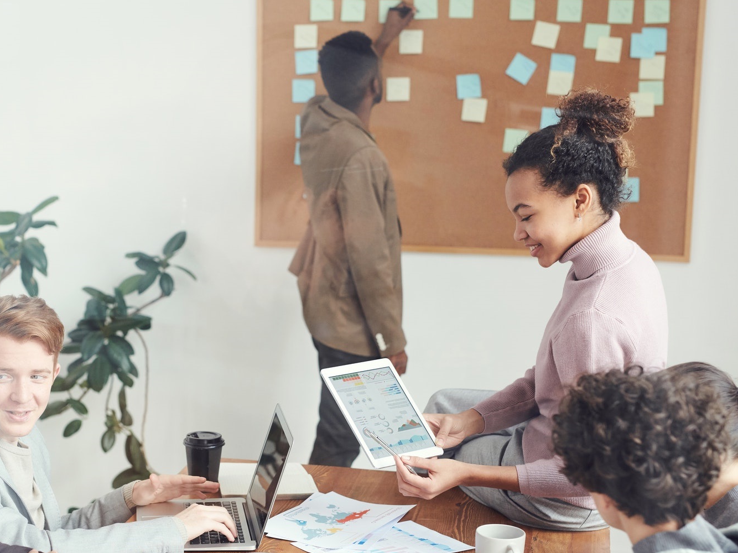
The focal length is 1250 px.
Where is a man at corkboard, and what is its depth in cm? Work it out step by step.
Pixel: (350, 224)
Endpoints: (343, 463), (353, 34)
Span in the image = √((353 − 343)² + (463 − 34)²) = 429 px
Actual span ≈ 122.2 cm
Distance = focal length × actual span / span in the image = 1250 × 122.2 / 429 = 356.1 cm
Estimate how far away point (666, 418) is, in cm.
159.3
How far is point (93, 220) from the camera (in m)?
3.74
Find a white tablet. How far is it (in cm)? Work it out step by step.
Pixel: (379, 410)
Endpoints: (340, 365), (420, 455)
Span in the image = √((420 − 340)² + (455 − 365)²) = 120 px
Actual span ≈ 23.6 cm
Distance = focal length × actual span / span in the image = 1250 × 23.6 / 120 = 245.8 cm
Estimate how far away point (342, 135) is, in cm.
355.0
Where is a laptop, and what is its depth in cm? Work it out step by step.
Pixel: (240, 506)
Endpoints: (183, 548), (292, 445)
Span in the image = √((292 − 183)² + (548 − 445)²) = 150 px
Actual span ≈ 26.5 cm
Distance = focal length × actual span / span in the image = 1250 × 26.5 / 150 = 220.8 cm
